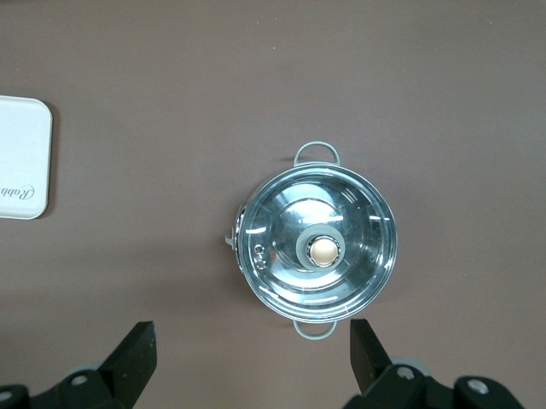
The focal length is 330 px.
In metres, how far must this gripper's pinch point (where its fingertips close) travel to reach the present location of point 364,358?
0.059

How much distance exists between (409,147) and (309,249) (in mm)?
317

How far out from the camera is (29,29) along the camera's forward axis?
0.590 metres

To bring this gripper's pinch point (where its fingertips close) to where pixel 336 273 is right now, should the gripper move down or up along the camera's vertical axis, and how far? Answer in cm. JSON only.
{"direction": "down", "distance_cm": 5.8}

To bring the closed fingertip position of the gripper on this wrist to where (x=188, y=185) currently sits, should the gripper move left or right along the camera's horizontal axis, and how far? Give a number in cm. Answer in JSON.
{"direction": "left", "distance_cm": 15.1}

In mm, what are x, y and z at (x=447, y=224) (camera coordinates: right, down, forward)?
(331, 36, 631)

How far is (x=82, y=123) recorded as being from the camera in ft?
1.973

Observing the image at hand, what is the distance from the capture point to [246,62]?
1.986 ft

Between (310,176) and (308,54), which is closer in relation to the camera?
(310,176)

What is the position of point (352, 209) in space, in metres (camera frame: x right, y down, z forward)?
(0.133, 0.006, 0.567)

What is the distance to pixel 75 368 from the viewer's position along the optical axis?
62.4 cm

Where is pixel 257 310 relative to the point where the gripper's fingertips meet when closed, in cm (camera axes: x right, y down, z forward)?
(-2.3, 14.0, 46.6)

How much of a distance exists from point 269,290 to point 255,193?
15.2 cm

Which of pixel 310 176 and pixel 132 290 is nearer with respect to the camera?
pixel 310 176

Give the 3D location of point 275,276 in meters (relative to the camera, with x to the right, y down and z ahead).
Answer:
(0.000, 0.115, 0.536)

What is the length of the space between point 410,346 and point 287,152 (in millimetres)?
447

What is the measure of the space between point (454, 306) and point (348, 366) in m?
0.238

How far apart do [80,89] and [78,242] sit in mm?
283

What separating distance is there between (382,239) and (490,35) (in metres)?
0.451

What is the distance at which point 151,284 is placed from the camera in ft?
2.038

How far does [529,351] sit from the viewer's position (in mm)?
648

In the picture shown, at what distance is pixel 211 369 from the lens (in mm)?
632

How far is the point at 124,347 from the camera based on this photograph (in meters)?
0.124

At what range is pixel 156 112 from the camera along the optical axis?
605 mm
